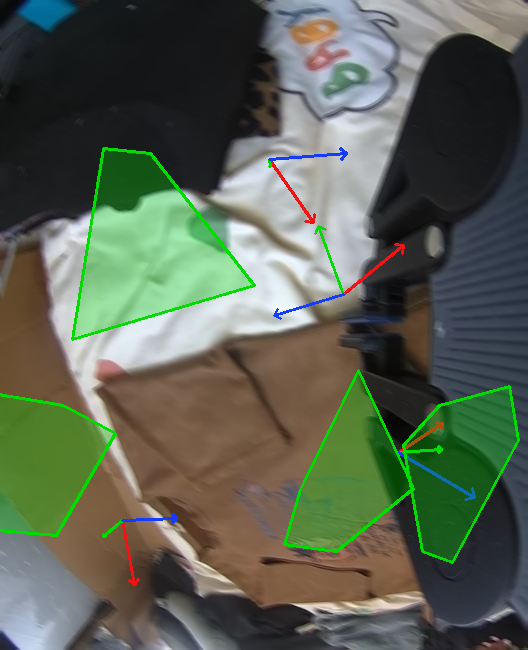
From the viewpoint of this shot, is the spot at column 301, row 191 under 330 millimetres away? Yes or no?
yes
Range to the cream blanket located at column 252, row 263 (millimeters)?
258 millimetres
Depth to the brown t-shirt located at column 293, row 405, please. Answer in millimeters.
292 millimetres
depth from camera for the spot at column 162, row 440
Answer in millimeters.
361 millimetres
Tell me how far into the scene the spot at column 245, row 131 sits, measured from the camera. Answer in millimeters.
206 millimetres
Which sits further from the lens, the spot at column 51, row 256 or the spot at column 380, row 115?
the spot at column 51, row 256
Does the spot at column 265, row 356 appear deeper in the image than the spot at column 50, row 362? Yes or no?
no
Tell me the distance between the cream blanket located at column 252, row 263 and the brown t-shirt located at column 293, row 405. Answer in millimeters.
142 millimetres
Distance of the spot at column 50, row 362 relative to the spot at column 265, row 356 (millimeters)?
363 millimetres
